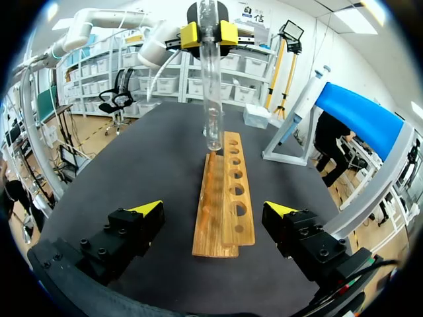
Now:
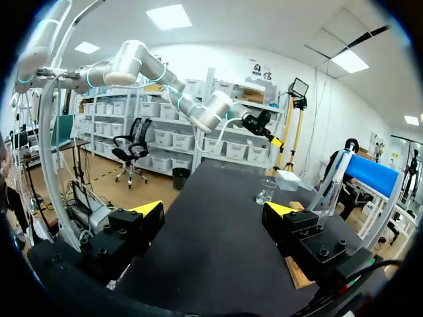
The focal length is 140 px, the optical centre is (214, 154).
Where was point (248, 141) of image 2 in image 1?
[235, 81]
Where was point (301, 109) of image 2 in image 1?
[295, 54]
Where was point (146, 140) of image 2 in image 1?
[130, 89]
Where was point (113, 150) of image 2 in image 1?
[99, 106]
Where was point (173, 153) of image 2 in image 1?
[159, 98]
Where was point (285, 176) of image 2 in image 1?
[253, 109]
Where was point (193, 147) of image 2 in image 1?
[177, 89]
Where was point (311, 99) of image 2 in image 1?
[309, 47]
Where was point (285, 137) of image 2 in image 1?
[274, 78]
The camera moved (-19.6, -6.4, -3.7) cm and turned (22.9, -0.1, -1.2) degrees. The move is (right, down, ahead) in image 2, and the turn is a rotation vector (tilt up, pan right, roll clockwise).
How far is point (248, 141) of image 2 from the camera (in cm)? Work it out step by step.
Same point in image 1: (235, 81)
Lens distortion: too large to triangulate
Estimated depth ≈ 187.1 cm
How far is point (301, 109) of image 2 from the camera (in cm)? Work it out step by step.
Same point in image 1: (295, 54)
Lens distortion: too large to triangulate
Estimated depth ≈ 176.9 cm
